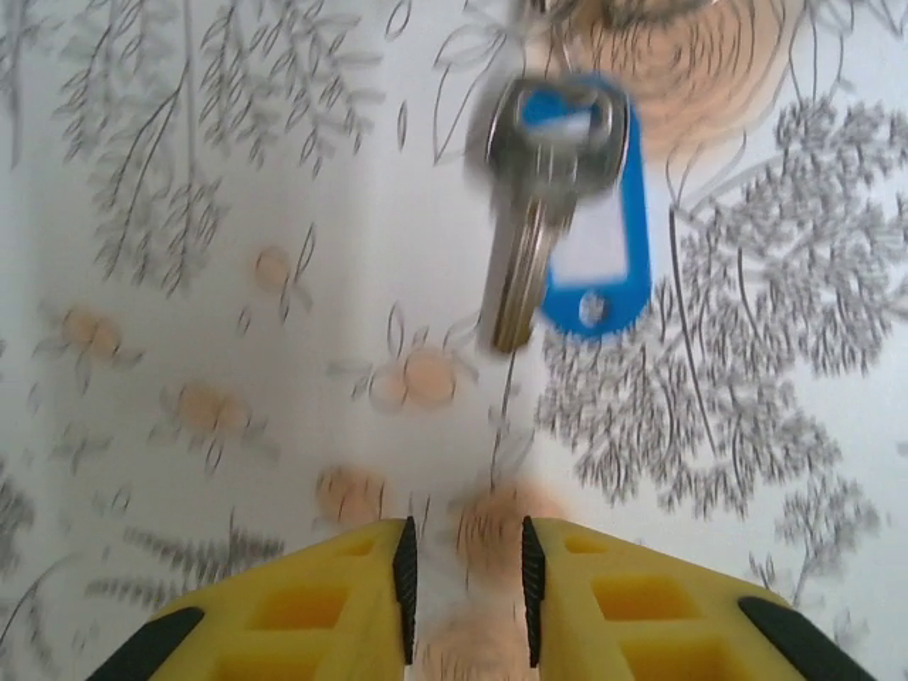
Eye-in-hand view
aim check on the blue-tagged key @ [551, 213], tolerance 3 cm
Return JSON. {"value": false}
Along the approach vector, what's the offset from the TCP to the blue-tagged key @ [551, 213], in centimetres? Return JSON. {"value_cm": 3.7}
